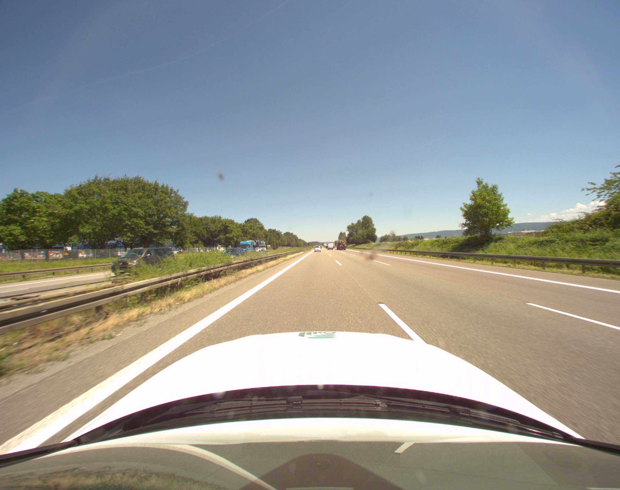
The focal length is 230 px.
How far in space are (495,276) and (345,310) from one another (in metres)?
9.17

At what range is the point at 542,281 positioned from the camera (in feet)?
30.3

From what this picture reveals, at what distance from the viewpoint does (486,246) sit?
75.1 ft

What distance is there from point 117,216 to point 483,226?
5547 cm

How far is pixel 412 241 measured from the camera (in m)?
45.8

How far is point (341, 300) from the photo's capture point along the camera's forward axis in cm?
632

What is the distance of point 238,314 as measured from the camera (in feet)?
17.0

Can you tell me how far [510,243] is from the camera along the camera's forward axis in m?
20.2

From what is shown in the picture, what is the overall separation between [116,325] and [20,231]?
67998 millimetres

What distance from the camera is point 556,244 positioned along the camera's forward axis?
16.1 metres

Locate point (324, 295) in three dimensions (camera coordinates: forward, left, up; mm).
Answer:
(7072, -301, -1570)

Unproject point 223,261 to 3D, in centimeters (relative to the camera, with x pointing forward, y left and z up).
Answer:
(1144, 446, -89)

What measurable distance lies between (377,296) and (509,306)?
3.07 m

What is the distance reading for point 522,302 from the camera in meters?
5.94

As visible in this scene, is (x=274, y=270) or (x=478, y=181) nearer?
(x=274, y=270)

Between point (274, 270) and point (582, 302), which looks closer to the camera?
point (582, 302)

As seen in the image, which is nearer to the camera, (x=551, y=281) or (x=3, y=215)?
(x=551, y=281)

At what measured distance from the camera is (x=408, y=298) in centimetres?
655

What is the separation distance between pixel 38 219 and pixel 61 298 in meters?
65.6

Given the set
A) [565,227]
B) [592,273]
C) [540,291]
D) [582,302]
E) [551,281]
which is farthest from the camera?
[565,227]

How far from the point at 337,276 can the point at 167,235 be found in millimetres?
52176

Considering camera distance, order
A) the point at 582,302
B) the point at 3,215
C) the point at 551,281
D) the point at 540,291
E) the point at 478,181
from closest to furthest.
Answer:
the point at 582,302, the point at 540,291, the point at 551,281, the point at 478,181, the point at 3,215

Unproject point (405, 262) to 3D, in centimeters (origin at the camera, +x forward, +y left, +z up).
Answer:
(1959, -769, -159)
